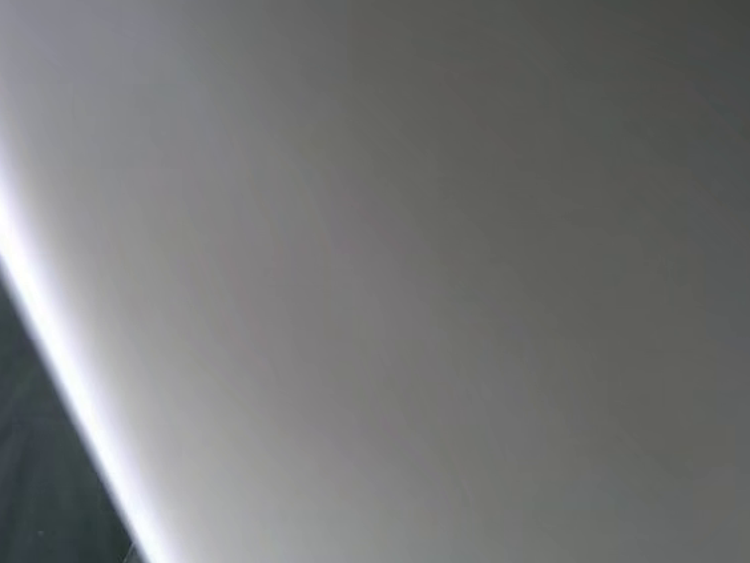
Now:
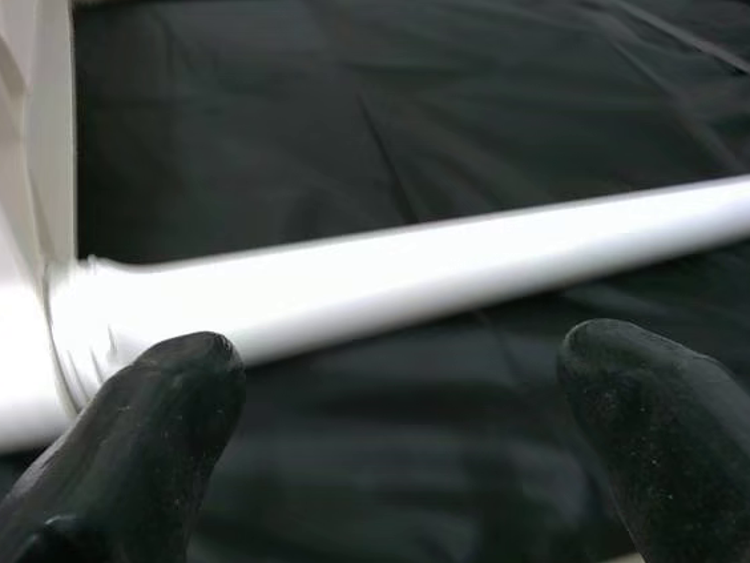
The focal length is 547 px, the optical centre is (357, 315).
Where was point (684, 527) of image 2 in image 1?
on the gripper
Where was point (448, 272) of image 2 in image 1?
out of view
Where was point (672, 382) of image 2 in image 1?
on the gripper
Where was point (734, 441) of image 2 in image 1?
on the gripper
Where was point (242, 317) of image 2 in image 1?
out of view
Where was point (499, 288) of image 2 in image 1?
out of view
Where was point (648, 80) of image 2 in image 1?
out of view
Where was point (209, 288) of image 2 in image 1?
out of view
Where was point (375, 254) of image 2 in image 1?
out of view
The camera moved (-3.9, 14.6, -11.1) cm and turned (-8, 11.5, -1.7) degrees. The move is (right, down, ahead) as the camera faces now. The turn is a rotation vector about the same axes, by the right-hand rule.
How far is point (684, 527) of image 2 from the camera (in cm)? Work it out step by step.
Same point in image 1: it moves with the camera, so can't triangulate
Estimated depth ≈ 6.8 cm
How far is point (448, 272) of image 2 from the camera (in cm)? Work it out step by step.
Same point in image 1: out of view, so can't triangulate
Estimated depth ≈ 21.0 cm
